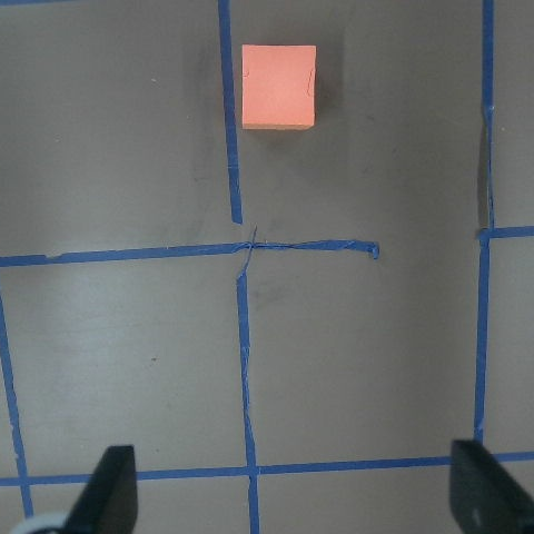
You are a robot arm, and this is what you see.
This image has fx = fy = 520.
(1) Find the distance between the orange block @ (277, 72) and the camera. Use metres. Answer in a sentence.
Solution: The image puts the orange block @ (277, 72) at a depth of 0.42 meters.
